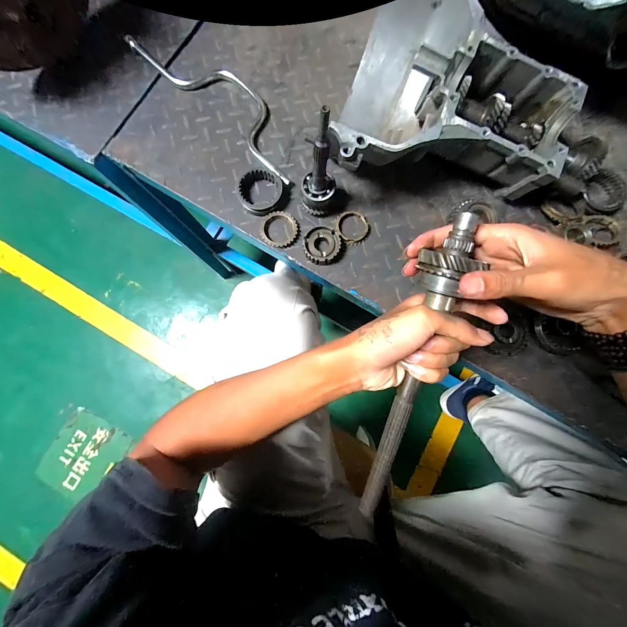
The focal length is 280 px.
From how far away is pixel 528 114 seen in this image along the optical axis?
1.389 feet

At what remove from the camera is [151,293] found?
112.7 cm

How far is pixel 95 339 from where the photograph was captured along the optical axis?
1144 mm

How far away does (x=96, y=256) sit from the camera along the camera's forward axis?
112.4cm

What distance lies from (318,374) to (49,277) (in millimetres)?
1404

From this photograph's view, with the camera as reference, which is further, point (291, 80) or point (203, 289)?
point (203, 289)

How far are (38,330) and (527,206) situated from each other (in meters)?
1.78

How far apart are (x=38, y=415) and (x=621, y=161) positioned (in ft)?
6.08

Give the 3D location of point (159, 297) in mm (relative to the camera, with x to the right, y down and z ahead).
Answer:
(-611, -65, 1128)

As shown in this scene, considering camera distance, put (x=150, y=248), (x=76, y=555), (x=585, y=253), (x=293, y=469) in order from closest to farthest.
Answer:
(x=76, y=555), (x=585, y=253), (x=293, y=469), (x=150, y=248)

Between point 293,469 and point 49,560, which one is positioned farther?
point 293,469

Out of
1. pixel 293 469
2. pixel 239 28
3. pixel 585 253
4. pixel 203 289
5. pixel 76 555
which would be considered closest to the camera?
pixel 76 555

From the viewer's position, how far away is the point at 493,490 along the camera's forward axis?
0.45m

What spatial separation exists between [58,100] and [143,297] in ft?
2.50

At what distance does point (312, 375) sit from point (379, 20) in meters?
0.53

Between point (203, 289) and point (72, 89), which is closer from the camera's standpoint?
point (72, 89)

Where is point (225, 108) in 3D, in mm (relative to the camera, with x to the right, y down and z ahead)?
(-146, -340, 470)

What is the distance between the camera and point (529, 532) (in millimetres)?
380

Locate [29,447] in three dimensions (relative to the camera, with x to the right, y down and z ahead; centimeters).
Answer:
(-116.0, 54.6, 115.7)

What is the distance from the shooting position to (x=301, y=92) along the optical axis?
0.47 meters

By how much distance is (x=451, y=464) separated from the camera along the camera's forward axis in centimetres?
100.6

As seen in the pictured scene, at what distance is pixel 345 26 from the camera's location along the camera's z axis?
49.8cm

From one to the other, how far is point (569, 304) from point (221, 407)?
31.6 centimetres
